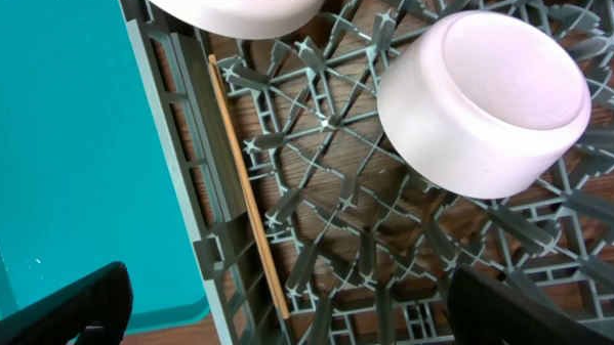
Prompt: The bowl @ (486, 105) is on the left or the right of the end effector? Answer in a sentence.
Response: For alignment with the bowl, the direction of travel is right.

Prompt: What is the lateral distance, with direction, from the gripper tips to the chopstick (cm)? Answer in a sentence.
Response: The off-center distance of the chopstick from the gripper centerline is 3.7 cm to the left.

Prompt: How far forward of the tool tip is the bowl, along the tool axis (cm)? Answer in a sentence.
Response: Along the tool axis, the bowl sits beyond the tool tip by 9.2 cm.

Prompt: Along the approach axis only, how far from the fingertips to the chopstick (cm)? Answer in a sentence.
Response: Moving straight along its axis, the tool tip reaches the level of the chopstick after 18.9 cm.

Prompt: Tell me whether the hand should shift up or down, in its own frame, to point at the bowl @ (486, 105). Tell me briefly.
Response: Move up.

